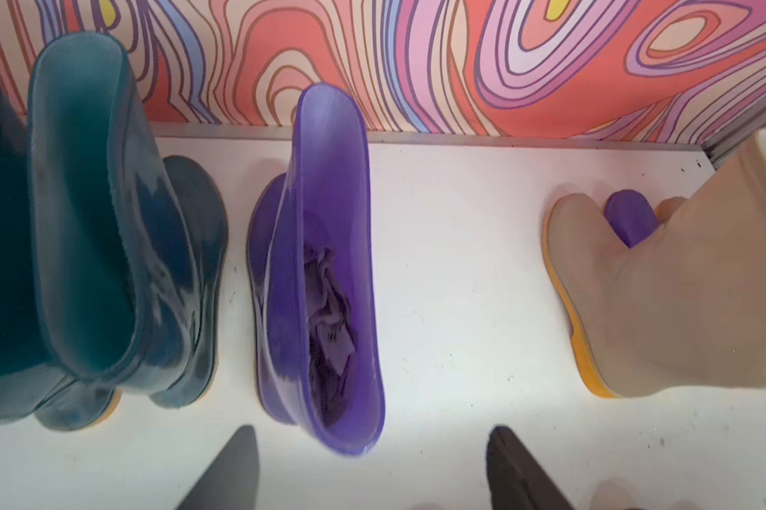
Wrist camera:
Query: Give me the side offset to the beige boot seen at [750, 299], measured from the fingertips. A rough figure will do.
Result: 28 cm to the right
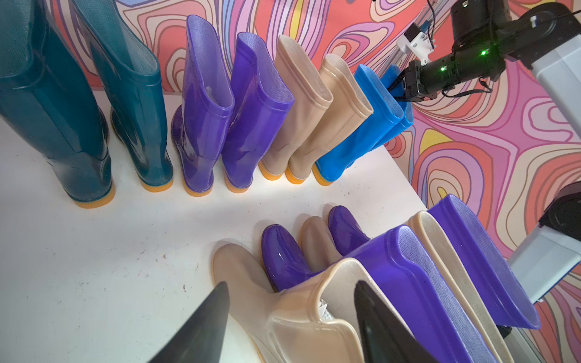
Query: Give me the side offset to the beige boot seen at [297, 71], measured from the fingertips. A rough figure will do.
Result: 1 cm to the right
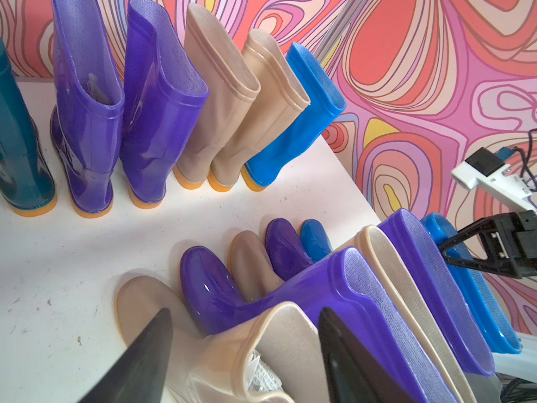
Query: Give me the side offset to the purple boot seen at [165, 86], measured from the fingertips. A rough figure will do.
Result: 8 cm to the left
